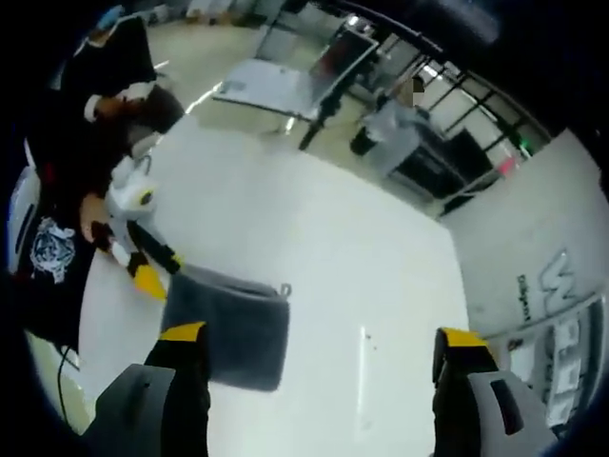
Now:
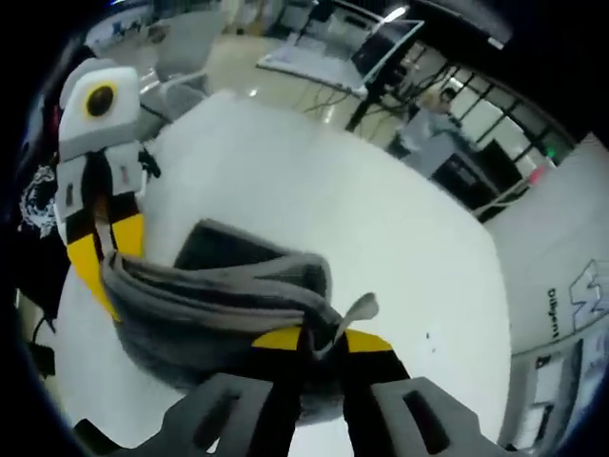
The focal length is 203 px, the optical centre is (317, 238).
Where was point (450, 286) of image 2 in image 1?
[397, 290]
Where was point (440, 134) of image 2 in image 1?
[406, 127]
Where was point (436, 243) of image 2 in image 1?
[384, 252]
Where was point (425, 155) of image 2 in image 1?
[390, 148]
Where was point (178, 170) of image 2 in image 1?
[153, 216]
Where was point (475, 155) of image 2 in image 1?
[443, 146]
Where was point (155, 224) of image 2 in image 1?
hidden
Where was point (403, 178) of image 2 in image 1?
[356, 191]
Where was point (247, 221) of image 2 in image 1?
[215, 259]
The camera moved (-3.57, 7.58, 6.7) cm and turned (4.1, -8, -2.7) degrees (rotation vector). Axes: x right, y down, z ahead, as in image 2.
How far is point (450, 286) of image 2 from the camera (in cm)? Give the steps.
Match in image 1: (397, 290)
Lens distortion: too large to triangulate
Depth ≈ 38.8 cm
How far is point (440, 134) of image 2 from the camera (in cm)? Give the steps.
Match in image 1: (406, 127)
Lens distortion: too large to triangulate
Depth ≈ 168.6 cm
